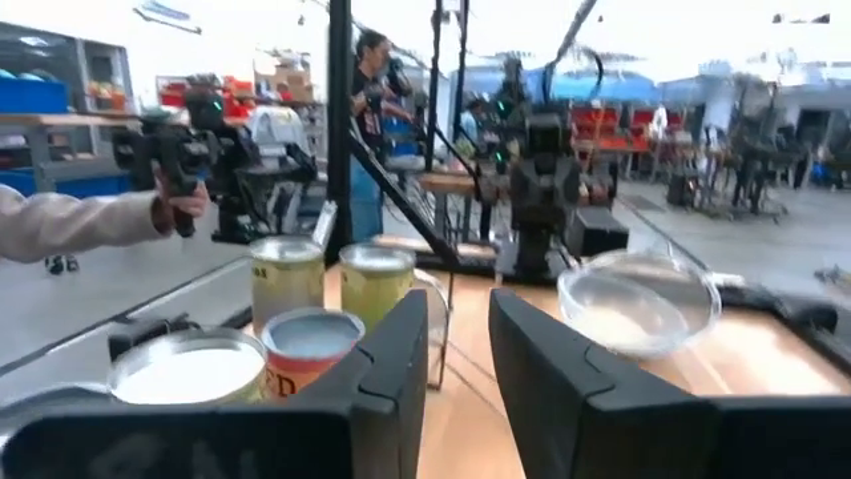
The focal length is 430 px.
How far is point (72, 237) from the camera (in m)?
0.748
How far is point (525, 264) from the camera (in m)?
0.762
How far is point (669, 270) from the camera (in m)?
0.579
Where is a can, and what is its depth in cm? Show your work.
Pixel: (287, 266)
Opposite edges: (253, 286), (322, 284)
Apparent size = √((322 - 253)² + (286 - 284)²) = 69 px
Real size ≈ 5.8 cm
Depth = focal length × real size / apparent size = 430 × 5.8 / 69 = 36.1 cm
